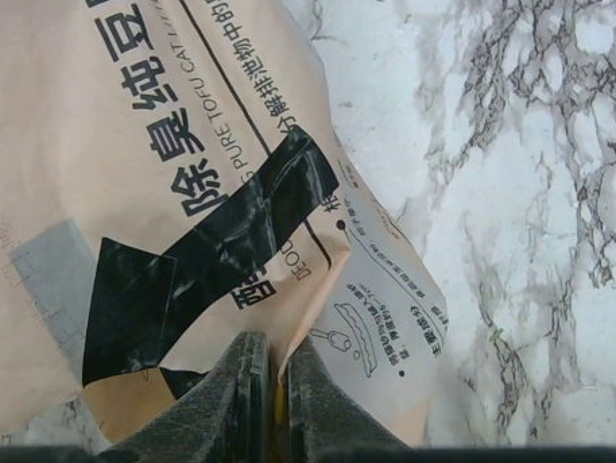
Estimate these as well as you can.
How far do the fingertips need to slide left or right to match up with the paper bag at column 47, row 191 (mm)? left by 51 millimeters
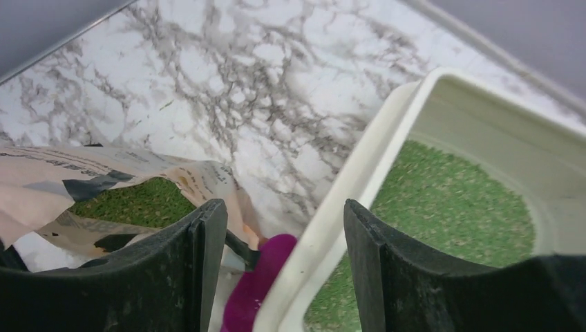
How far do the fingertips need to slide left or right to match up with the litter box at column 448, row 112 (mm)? right by 198 millimeters
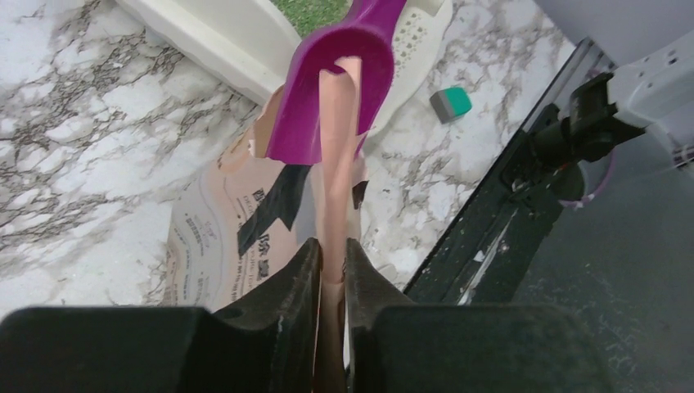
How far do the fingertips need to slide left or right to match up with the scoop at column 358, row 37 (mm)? right by 12 millimeters
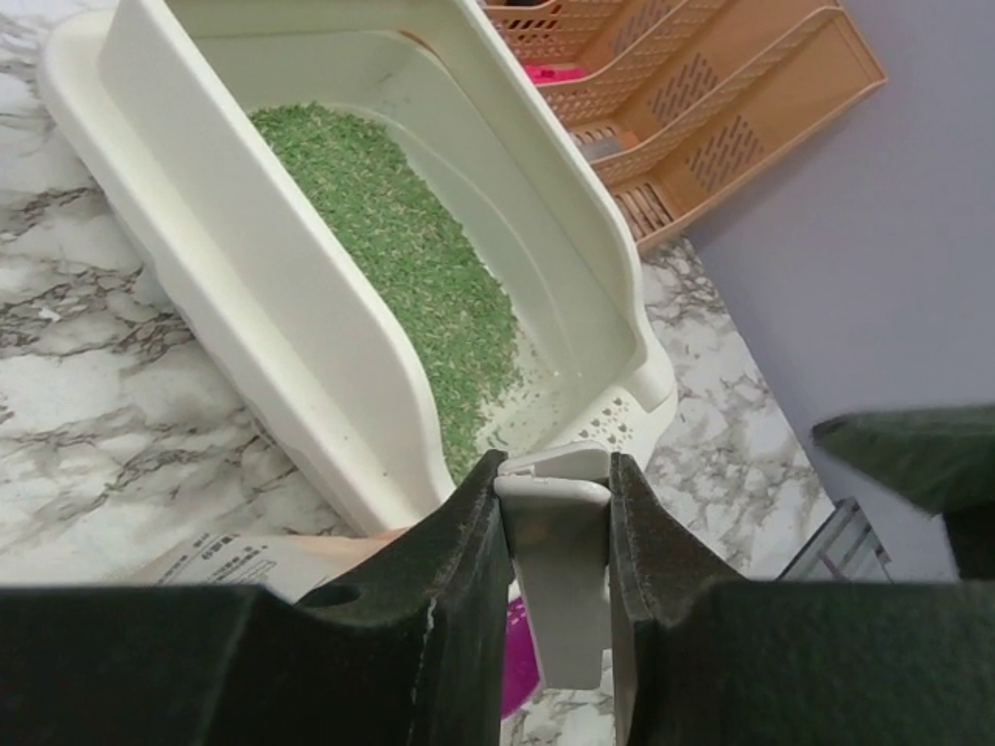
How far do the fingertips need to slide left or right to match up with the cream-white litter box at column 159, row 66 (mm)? left by 191 millimeters
